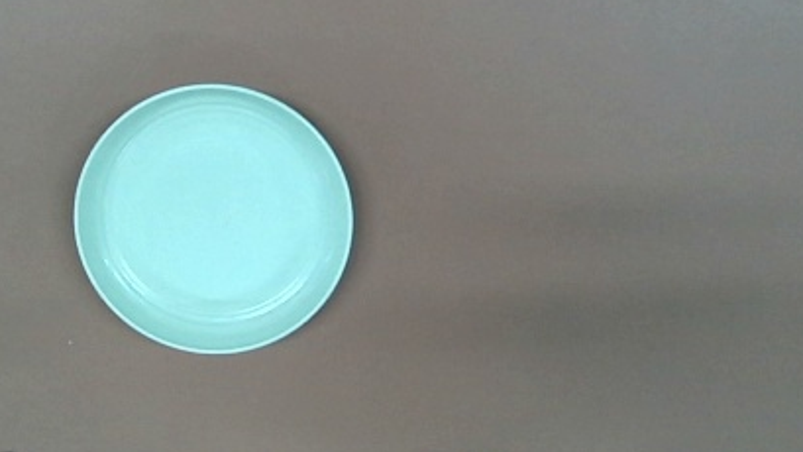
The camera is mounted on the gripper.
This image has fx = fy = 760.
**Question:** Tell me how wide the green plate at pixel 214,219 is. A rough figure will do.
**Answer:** About 20 cm

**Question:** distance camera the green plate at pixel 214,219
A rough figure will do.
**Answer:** About 57 cm

